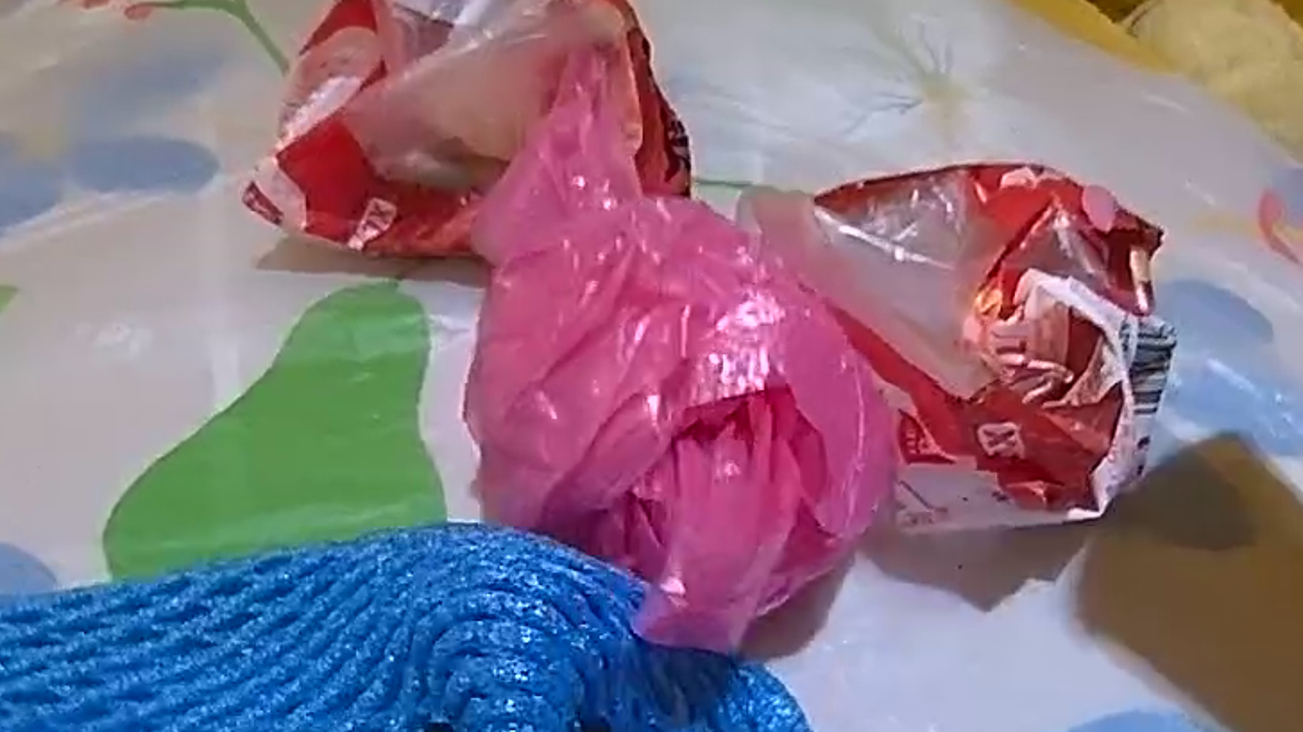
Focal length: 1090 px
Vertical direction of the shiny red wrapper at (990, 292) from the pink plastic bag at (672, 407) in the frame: up
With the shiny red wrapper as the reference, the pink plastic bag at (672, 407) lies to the left in the picture.
